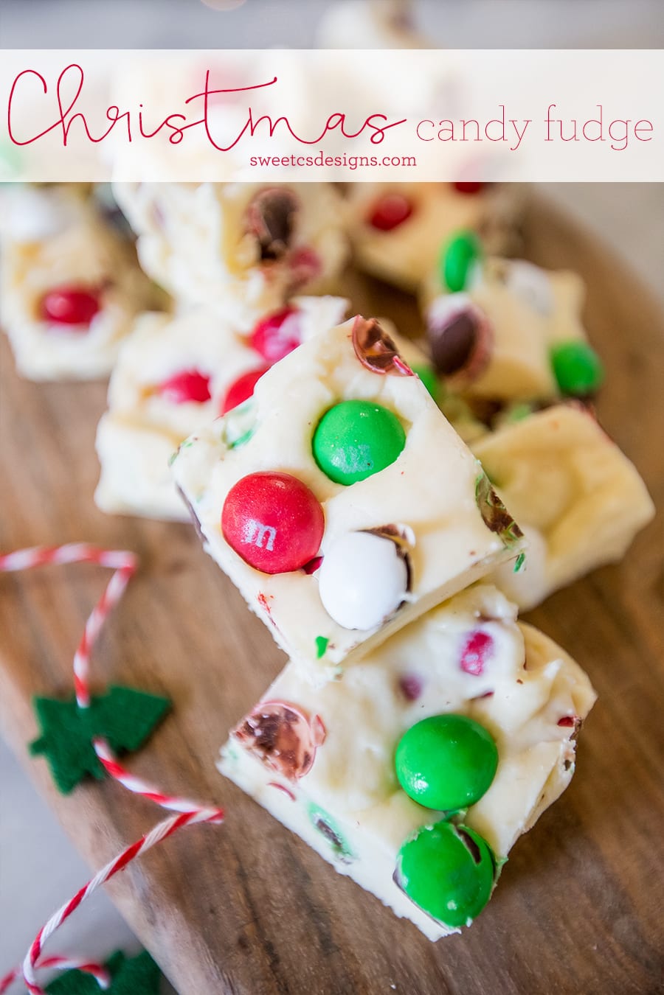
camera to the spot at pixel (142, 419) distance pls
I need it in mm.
206

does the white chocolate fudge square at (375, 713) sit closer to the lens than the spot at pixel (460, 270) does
Yep.

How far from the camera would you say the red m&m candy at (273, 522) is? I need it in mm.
161

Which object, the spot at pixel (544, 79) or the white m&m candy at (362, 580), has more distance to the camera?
spot at pixel (544, 79)

